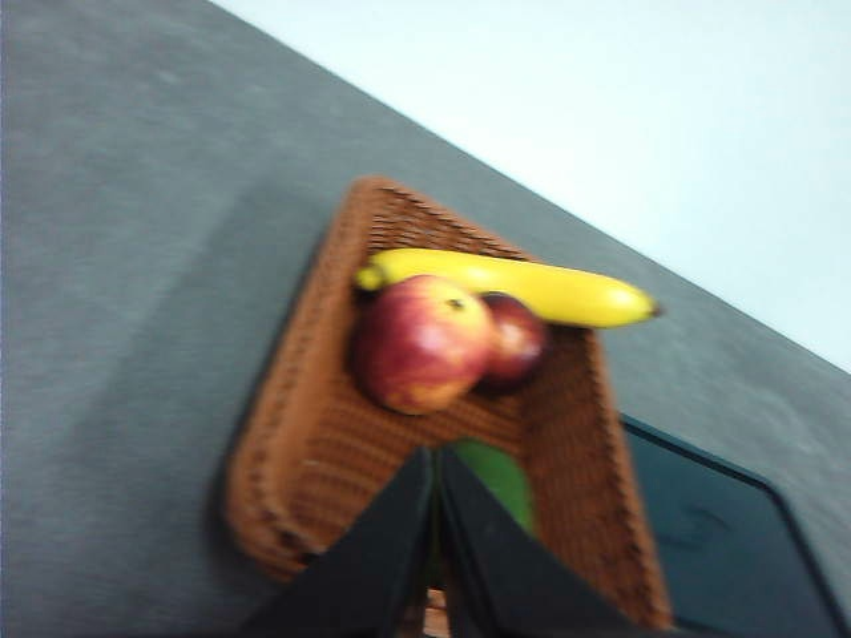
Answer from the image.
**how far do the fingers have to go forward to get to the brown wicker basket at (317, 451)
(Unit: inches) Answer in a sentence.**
Along the gripper's pointing direction, the brown wicker basket at (317, 451) lies ahead of the fingertips by 5.7 inches.

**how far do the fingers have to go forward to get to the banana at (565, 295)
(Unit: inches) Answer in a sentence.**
Along the gripper's pointing direction, the banana at (565, 295) lies ahead of the fingertips by 10.5 inches.

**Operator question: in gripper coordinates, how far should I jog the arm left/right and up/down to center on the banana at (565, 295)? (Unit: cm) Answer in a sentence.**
To center the banana at (565, 295) on the tool axis, the gripper moves 8.3 centimetres to the right and 5.1 centimetres down.

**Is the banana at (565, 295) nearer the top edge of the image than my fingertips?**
Yes.

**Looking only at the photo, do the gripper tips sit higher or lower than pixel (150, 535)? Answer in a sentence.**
The gripper tips are higher in the photo.

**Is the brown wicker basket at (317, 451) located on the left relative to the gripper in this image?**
yes

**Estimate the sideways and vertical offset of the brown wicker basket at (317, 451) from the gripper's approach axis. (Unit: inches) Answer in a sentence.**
In the tool frame, pointing the fingers straight at the brown wicker basket at (317, 451) calls for a shift of 2.3 inches to the left and 3.5 inches down.

